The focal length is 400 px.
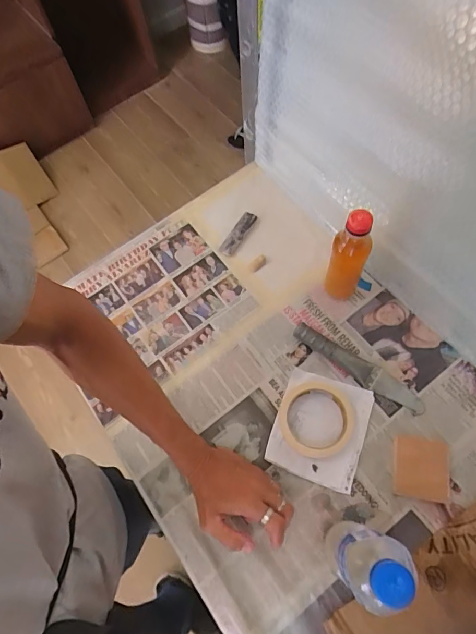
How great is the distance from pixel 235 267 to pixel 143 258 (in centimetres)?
15.7

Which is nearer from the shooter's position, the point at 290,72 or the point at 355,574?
the point at 355,574

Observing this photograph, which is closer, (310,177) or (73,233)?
(310,177)

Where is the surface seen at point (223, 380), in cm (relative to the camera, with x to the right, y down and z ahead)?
(-2.1, 9.3, 59.4)

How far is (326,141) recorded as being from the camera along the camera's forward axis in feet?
1.900

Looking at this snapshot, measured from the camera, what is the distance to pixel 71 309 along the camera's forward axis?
1.295 ft

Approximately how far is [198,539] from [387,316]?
41.2 centimetres

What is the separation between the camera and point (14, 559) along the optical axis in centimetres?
26.5

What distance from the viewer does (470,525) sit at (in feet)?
1.616

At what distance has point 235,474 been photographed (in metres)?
0.500

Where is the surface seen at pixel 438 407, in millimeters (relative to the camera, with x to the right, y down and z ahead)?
(278, 127, 562)

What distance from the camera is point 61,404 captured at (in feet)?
1.876

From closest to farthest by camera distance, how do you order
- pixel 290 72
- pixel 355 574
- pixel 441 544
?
1. pixel 355 574
2. pixel 441 544
3. pixel 290 72

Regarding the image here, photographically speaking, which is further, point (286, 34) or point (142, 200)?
point (142, 200)

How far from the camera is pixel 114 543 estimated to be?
0.497 meters

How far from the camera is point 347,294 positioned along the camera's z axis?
62.6 cm

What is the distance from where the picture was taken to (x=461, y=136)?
420mm

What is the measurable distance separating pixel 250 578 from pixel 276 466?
0.131 m

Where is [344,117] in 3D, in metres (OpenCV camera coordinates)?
(0.138, -0.259, 0.524)

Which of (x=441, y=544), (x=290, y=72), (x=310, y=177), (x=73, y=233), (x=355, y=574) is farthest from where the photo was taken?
(x=73, y=233)

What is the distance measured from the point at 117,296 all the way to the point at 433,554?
562mm

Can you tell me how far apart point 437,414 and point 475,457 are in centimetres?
6.8

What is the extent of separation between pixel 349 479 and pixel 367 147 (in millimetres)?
429
